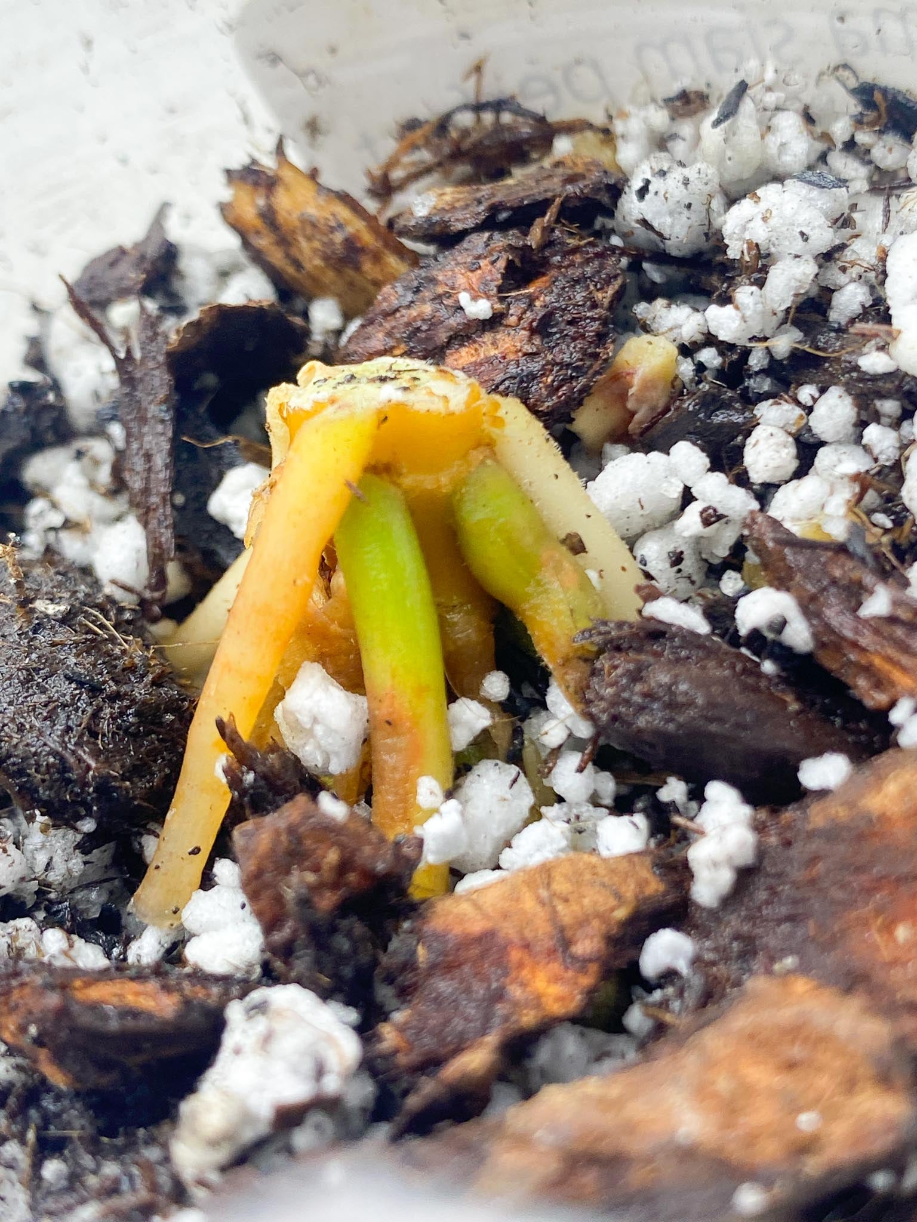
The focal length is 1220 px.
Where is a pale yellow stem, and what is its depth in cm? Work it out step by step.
Pixel: (255, 641)
Edge pixels: (148, 923), (342, 417)
Span in the image = sqrt((342 - 148)^2 + (923 - 417)^2) = 542 px
Real span: about 3.1 cm
Depth = focal length * real span / span in the image = 1220 * 3.1 / 542 = 7.0 cm
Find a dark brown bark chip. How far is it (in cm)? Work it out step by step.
Pixel: (143, 431)
Edge pixels: (141, 304), (160, 600)
Span in the image = sqrt((160 - 141)^2 + (600 - 304)^2) = 297 px
Real span: about 2.2 cm
Depth = focal length * real span / span in the image = 1220 * 2.2 / 297 = 9.0 cm
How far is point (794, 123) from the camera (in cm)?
8.5
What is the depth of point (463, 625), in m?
0.07
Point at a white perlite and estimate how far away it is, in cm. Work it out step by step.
Pixel: (263, 1076)
Edge pixels: (177, 1171), (332, 1005)
Span in the image = sqrt((332 - 177)^2 + (1171 - 1005)^2) = 227 px
Real span: about 1.0 cm
Depth = focal length * real span / span in the image = 1220 * 1.0 / 227 = 5.4 cm
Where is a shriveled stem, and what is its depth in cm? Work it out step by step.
Pixel: (397, 659)
Edge pixels: (372, 475), (427, 894)
Span in the image = sqrt((427 - 372)^2 + (894 - 475)^2) = 423 px
Real span: about 2.4 cm
Depth = focal length * real span / span in the image = 1220 * 2.4 / 423 = 6.9 cm
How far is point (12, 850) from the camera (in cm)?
7.3
